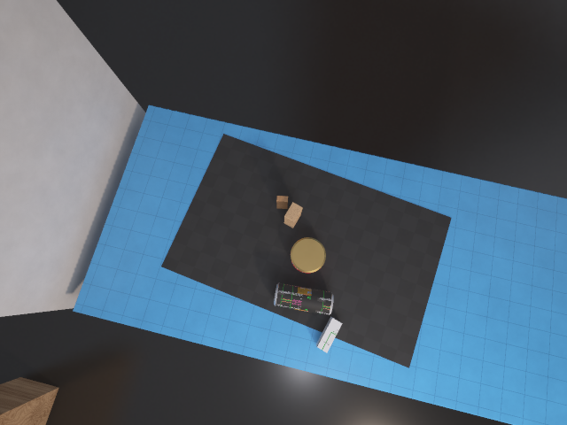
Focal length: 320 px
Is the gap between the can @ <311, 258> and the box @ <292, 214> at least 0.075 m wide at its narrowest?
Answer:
No.
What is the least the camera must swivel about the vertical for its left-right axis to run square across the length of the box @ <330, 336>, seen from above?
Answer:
~29 degrees.
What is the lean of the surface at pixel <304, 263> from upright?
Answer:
~90 degrees.
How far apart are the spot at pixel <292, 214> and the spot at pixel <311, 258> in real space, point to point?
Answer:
~0.119 m.
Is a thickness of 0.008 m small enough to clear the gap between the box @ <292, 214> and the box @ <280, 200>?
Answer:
Yes.
